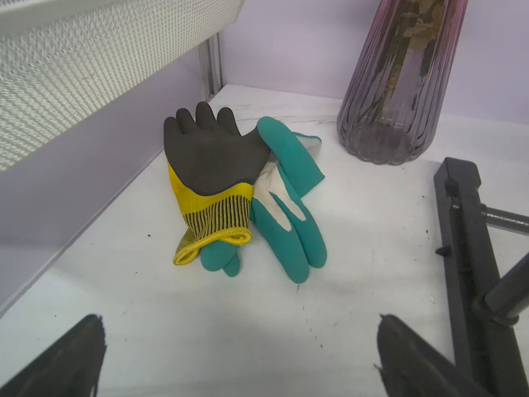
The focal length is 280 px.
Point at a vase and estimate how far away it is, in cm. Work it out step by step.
Position in the image: (387, 120)
Opposite edges: (371, 26), (454, 53)
Span in the image = √((454 − 371)² + (53 − 26)²) = 87 px
Actual span ≈ 8.1 cm
Distance from the camera = focal length × actual span ÷ span in the image = 280 × 8.1 ÷ 87 = 26.1 cm
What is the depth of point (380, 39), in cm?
25.4
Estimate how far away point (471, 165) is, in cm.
26.5
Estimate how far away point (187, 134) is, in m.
0.33
